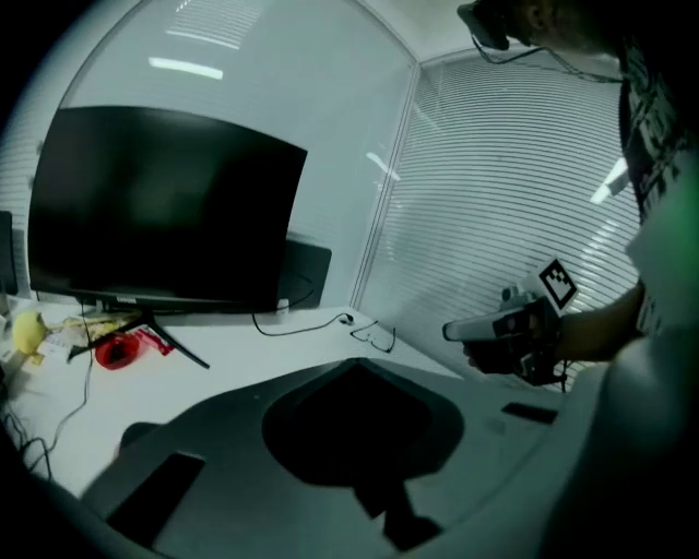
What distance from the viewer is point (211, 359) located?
260mm

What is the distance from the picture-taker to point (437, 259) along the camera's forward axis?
56.2 centimetres

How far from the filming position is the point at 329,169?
1.732 feet

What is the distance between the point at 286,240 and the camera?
0.469 meters

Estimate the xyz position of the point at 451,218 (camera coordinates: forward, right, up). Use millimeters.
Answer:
(523, 360, 216)

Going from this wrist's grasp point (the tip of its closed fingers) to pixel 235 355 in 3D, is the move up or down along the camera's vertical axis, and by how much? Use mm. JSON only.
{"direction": "down", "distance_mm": 116}

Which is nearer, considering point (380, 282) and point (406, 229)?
point (406, 229)

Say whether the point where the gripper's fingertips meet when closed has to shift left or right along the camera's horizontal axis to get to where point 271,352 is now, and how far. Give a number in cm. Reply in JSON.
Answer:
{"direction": "left", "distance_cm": 20.0}

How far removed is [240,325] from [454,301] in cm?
67.5

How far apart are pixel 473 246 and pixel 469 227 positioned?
67mm

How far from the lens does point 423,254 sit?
0.600 metres

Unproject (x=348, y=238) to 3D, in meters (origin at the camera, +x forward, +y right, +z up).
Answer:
(0.687, -0.012, 0.170)

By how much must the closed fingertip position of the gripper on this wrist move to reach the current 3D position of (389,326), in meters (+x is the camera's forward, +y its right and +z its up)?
(0.577, 0.154, -0.156)

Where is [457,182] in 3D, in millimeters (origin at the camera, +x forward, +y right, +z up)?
(500, 390, 356)

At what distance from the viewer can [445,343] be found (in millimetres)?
518

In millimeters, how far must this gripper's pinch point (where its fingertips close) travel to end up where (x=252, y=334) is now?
400

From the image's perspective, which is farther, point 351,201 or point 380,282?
point 380,282

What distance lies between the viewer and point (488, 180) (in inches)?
16.55

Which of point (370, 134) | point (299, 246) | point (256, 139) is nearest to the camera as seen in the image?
point (256, 139)

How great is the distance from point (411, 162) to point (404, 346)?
779 millimetres

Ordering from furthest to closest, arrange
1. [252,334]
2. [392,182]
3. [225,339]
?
[392,182] > [252,334] > [225,339]

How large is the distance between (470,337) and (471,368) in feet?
1.478

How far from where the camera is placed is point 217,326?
1.175 ft

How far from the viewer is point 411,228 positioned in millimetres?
637

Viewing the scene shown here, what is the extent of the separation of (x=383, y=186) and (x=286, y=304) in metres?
0.658

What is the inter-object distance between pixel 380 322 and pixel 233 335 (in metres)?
0.565
